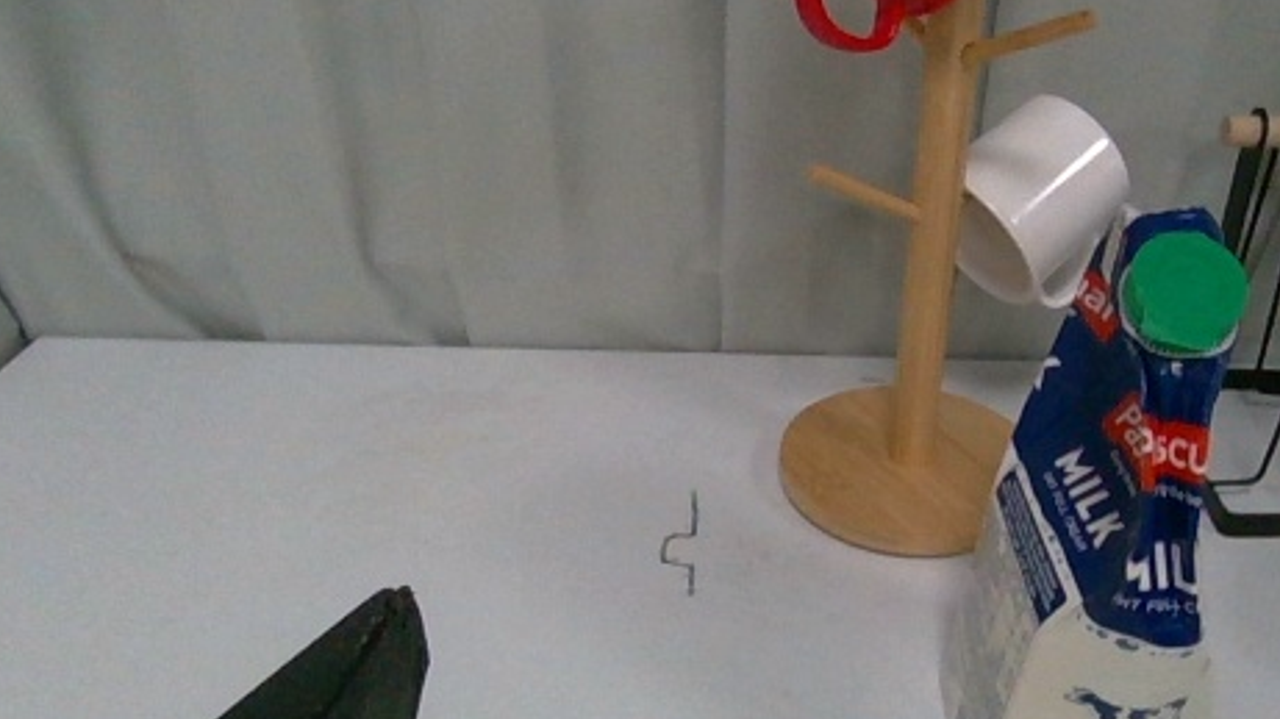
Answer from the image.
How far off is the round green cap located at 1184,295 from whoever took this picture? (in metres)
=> 0.280 metres
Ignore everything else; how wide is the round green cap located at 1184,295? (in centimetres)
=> 3.0 centimetres
